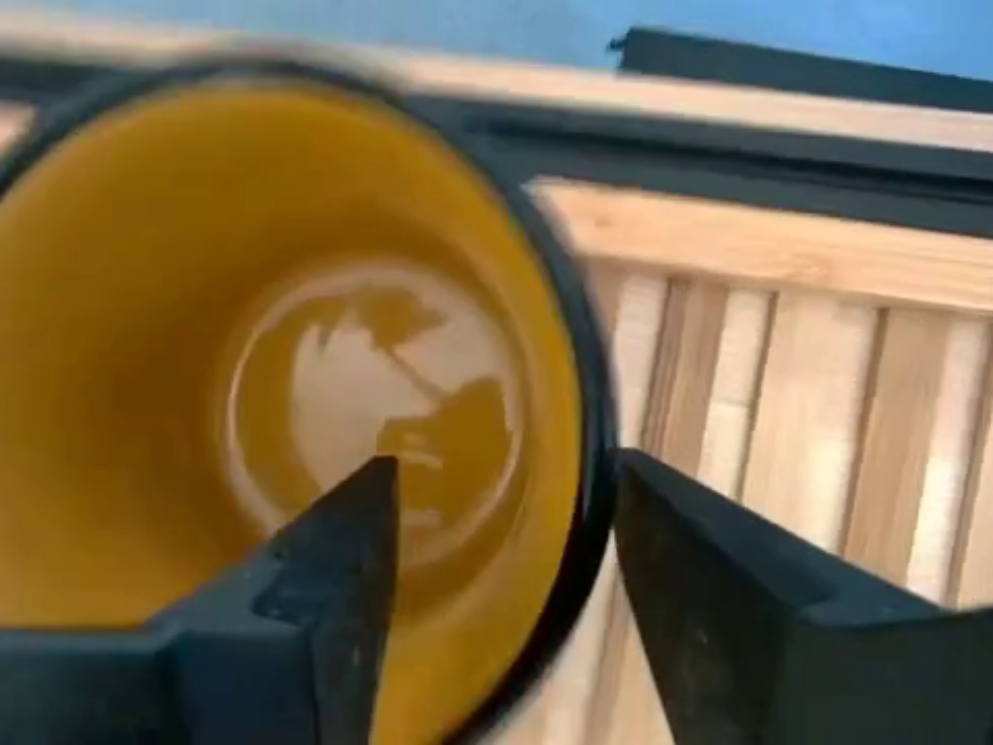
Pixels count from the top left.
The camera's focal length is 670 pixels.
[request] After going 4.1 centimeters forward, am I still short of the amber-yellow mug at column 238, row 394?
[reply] Yes.
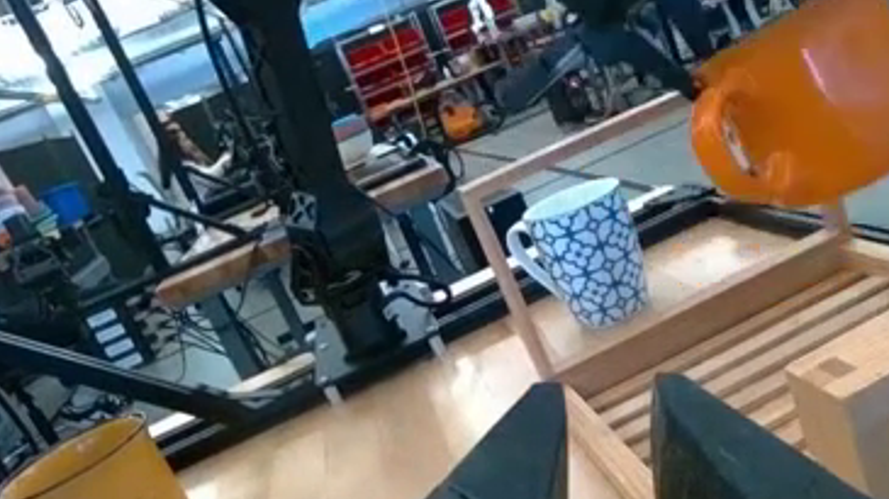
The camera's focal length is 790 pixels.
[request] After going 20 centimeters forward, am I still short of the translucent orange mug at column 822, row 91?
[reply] Yes.
